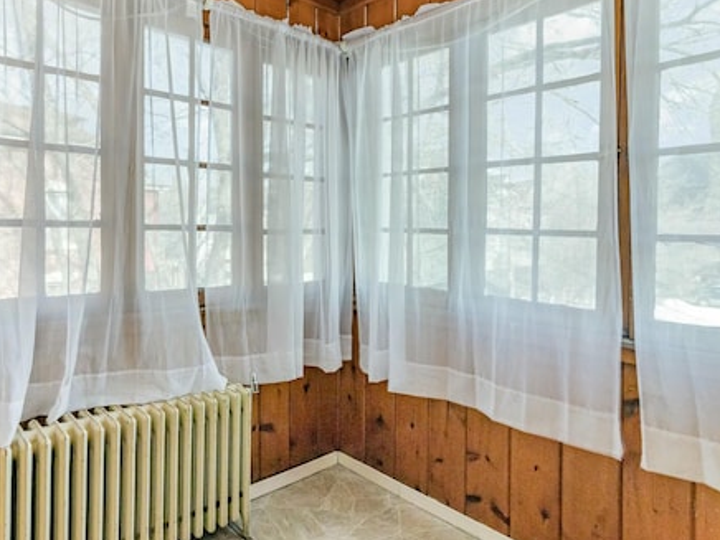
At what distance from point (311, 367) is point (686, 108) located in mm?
1917

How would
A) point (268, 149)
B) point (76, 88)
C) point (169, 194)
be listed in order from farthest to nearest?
1. point (268, 149)
2. point (169, 194)
3. point (76, 88)

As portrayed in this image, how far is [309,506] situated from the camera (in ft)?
7.79

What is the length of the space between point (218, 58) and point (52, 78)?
69cm

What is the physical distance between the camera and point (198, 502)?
6.23 feet

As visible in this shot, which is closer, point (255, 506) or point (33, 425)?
point (33, 425)

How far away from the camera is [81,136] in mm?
1534

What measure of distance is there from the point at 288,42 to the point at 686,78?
1532 mm

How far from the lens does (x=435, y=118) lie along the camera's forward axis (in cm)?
215

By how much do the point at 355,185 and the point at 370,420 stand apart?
1259 mm

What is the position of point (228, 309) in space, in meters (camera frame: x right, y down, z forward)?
(-0.58, 0.17, 2.06)

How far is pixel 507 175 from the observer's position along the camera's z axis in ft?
6.40

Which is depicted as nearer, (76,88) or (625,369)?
(76,88)

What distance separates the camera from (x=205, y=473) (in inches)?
76.4

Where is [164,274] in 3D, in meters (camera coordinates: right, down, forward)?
(-0.76, 0.02, 1.79)

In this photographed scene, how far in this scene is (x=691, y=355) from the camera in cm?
161

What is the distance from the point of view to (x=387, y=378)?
246cm

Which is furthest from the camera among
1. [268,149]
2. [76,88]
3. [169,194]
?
[268,149]

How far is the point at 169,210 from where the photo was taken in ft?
5.88

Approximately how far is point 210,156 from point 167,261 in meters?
0.48

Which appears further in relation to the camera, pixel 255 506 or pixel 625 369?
pixel 255 506

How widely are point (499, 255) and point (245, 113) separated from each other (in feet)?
3.99

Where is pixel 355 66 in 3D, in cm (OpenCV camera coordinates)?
(-3, -103, 242)
